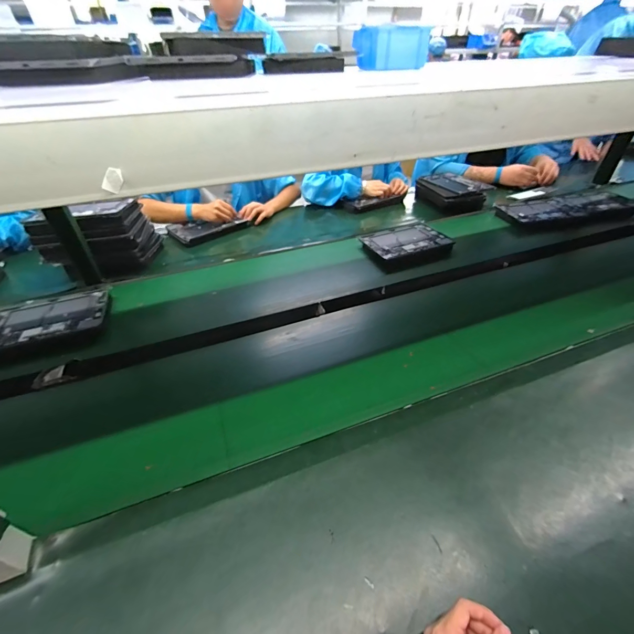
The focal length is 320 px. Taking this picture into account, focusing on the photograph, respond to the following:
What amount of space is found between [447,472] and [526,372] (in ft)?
0.892

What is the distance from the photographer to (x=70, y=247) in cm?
82.9

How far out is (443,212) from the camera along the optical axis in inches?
47.76

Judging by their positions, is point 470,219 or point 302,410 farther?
point 470,219

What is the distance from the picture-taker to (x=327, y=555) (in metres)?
0.409

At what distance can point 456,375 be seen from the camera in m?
0.614

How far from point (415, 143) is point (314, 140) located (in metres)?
0.093

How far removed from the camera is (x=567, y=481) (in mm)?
465

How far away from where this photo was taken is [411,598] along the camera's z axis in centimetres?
37.6

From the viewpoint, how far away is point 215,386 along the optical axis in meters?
0.720

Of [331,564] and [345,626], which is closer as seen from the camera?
[345,626]

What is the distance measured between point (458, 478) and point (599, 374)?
380 millimetres

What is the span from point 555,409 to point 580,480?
0.126 metres

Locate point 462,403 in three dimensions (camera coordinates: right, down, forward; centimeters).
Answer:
(25.8, 15.3, 56.5)

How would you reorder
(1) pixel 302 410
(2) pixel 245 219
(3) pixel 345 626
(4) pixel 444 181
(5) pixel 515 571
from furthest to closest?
(4) pixel 444 181 → (2) pixel 245 219 → (1) pixel 302 410 → (5) pixel 515 571 → (3) pixel 345 626

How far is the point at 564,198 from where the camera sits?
1.224m

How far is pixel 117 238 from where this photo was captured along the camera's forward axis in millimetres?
858

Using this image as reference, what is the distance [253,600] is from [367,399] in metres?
0.327

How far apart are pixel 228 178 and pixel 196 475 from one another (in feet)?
1.452

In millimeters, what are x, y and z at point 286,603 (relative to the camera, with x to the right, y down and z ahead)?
(-36, 335, 372)

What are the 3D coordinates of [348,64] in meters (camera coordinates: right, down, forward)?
(0.060, -0.485, 0.611)

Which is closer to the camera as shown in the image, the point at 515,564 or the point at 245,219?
the point at 515,564

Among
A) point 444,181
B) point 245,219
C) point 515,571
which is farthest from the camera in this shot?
point 444,181
